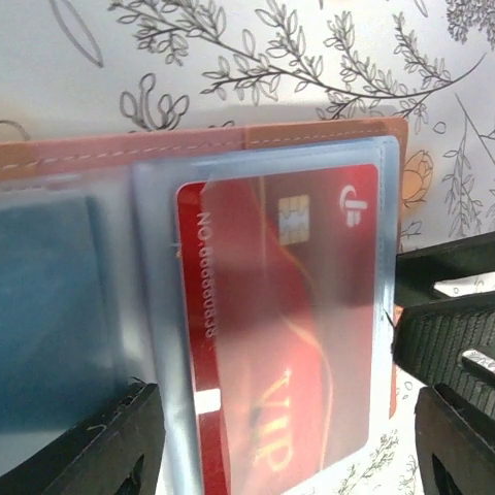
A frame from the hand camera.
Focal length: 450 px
**How much further along its pointing direction must the tool tip go to reach the level of the red VIP card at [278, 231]? Roughly is fine.**
20 mm.

**Where is the red VIP card vertically relative to where my hand is pointing, in the wrist camera image?
(A) up by 32 mm (B) down by 32 mm**
(A)

**How far across, left or right, is the red VIP card from the jaws? Roughly is fine.**
Left by 3 mm.

